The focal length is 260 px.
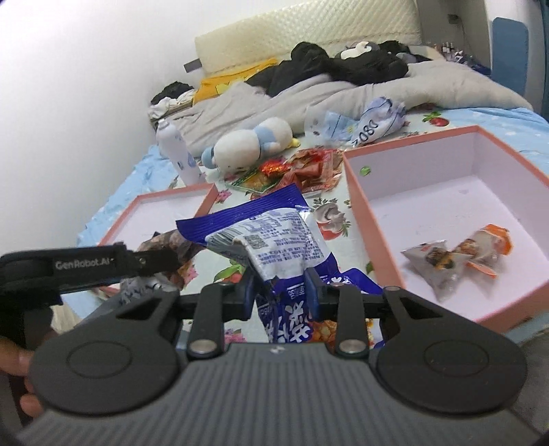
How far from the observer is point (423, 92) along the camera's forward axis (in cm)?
66.1

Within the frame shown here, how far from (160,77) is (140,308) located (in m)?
2.472

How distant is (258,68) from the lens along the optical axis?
5.500 ft

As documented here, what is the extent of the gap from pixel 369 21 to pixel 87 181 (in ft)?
7.395

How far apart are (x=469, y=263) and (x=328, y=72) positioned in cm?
89.3

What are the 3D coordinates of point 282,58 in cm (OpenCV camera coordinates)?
(3.0, -120.1, 172.4)

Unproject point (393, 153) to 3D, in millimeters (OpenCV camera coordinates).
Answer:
(206, -105, 415)

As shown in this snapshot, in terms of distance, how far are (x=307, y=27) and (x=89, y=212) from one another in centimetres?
198.9

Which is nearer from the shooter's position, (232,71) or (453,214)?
(453,214)

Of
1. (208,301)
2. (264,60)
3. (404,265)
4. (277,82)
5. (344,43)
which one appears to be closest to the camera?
(208,301)

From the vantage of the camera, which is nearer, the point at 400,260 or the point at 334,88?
the point at 400,260

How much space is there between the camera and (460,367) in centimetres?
3.9

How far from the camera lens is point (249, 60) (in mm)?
1758

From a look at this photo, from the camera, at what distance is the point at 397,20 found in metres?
1.375

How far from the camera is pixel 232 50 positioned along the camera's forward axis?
1724mm

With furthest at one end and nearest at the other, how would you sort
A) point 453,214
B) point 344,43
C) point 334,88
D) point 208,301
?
point 344,43
point 334,88
point 453,214
point 208,301

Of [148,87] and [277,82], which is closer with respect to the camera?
[277,82]

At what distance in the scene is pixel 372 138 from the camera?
2.005 feet

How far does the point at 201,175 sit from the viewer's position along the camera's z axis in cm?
68.1

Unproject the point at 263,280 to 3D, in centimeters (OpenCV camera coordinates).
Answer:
(-0.8, 3.3, 12.1)

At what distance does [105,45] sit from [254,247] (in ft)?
7.008

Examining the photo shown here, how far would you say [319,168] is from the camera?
54.7 centimetres

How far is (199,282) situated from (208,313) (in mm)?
395
